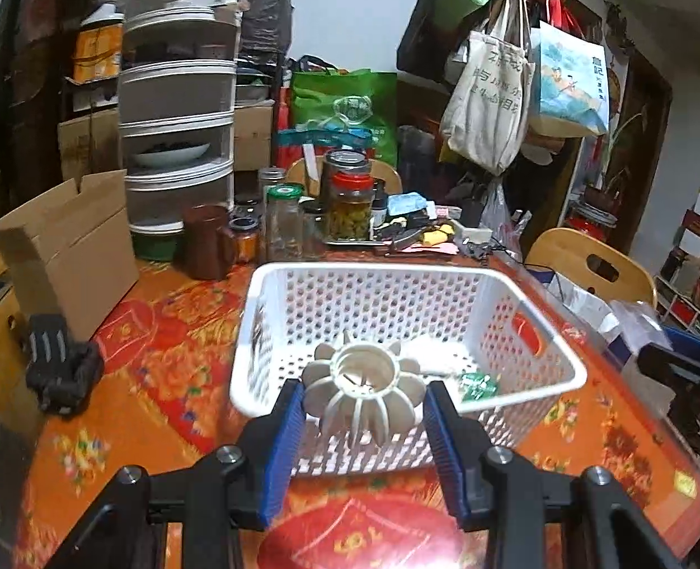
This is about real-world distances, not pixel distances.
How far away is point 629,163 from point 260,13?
2.409 meters

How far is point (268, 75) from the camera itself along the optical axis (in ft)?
2.892

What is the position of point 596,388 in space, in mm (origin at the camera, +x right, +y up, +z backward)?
(373, -155, -408)

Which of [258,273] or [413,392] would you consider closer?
[413,392]

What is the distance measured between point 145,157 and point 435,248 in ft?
1.988

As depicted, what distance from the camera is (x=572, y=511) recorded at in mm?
54

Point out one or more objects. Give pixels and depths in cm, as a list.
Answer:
- orange tablecloth [160,393]: 34.7 cm
- white perforated basket [541,337]: 32.2 cm
- stacked food cover tower [180,107]: 48.5 cm
- cardboard box [68,258]: 33.7 cm

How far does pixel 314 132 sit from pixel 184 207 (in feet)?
2.032

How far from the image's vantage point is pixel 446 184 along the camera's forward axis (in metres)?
1.178

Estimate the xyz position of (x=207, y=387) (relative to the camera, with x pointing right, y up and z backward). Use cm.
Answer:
(-16.8, -11.9, -36.7)

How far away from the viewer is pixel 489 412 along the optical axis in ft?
0.787

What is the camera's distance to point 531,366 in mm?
331

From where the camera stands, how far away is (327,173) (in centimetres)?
70.6

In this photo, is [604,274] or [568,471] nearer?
[568,471]

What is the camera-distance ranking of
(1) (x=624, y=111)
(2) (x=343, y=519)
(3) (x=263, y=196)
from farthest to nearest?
1. (1) (x=624, y=111)
2. (3) (x=263, y=196)
3. (2) (x=343, y=519)

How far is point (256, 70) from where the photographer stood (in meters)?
0.844

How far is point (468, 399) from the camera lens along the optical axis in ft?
1.170

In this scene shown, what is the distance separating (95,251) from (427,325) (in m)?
0.485
